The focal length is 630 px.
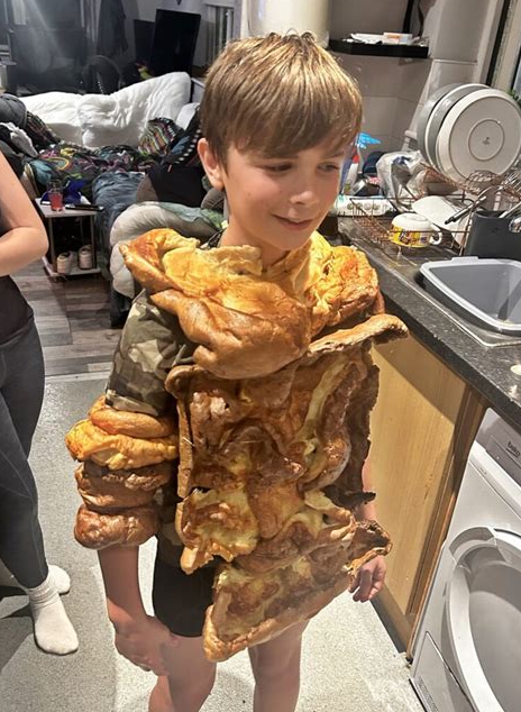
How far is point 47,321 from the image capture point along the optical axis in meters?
3.27

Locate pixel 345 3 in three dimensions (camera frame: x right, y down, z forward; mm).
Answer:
(299, -1241, 2221)

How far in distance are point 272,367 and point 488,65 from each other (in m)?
1.97

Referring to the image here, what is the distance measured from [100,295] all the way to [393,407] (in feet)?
7.85

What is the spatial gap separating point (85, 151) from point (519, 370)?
419cm

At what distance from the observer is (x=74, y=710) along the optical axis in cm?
146

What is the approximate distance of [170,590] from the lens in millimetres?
892

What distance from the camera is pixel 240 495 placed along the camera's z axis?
0.73m

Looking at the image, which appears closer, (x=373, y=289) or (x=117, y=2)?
(x=373, y=289)

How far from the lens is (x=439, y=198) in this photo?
2098 millimetres

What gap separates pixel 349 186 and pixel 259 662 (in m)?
1.68

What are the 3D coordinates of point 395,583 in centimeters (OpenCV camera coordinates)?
(36, 61, 169)

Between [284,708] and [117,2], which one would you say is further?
[117,2]

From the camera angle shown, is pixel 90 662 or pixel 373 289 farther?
pixel 90 662

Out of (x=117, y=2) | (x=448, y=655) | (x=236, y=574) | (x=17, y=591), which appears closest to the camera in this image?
(x=236, y=574)

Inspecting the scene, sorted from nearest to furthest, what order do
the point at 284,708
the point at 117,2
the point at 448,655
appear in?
the point at 284,708, the point at 448,655, the point at 117,2

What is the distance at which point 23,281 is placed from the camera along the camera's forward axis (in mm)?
3744

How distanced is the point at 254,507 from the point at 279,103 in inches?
17.3

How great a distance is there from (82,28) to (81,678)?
589 cm

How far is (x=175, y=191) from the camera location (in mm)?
3356

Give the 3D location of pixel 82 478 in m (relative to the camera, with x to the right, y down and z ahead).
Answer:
(-0.20, 0.14, 0.72)

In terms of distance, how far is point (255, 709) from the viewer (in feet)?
3.74

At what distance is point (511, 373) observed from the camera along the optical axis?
1253 mm
